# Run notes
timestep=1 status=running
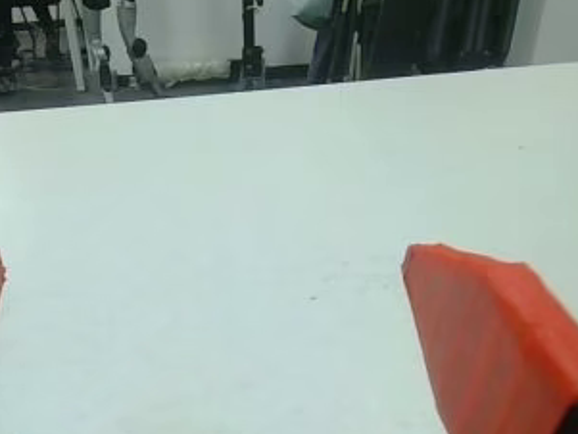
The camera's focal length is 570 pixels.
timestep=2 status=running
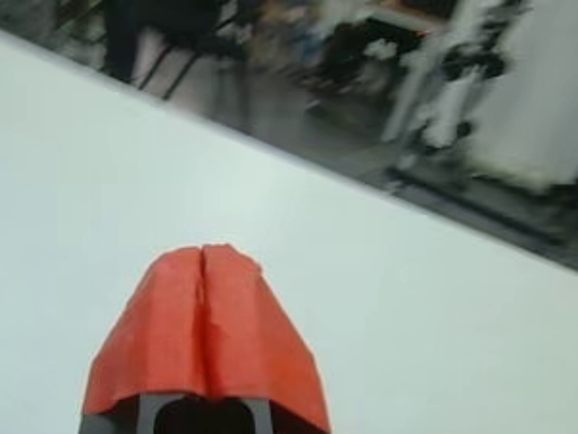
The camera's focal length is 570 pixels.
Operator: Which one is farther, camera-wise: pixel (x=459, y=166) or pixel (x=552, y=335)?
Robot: pixel (x=459, y=166)
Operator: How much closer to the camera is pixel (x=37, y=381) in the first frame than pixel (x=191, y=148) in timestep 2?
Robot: 40.5 centimetres
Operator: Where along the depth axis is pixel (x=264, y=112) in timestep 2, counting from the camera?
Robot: approx. 371.0 centimetres
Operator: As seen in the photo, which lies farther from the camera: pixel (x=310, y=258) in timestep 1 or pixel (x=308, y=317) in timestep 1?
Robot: pixel (x=310, y=258) in timestep 1
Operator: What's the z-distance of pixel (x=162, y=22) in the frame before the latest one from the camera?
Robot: approx. 356.9 centimetres
